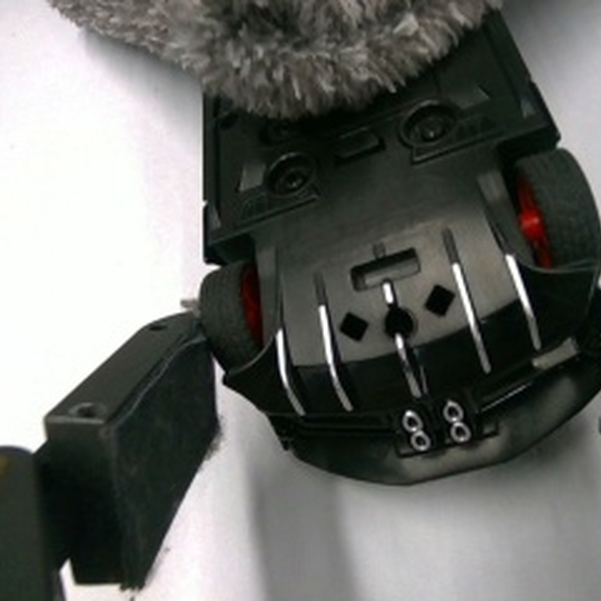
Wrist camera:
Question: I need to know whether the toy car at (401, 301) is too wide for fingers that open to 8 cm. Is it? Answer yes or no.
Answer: no

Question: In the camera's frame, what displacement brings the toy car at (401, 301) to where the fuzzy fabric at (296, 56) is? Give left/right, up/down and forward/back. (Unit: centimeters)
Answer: 1.6 cm to the left / 3.9 cm up / 1.2 cm forward

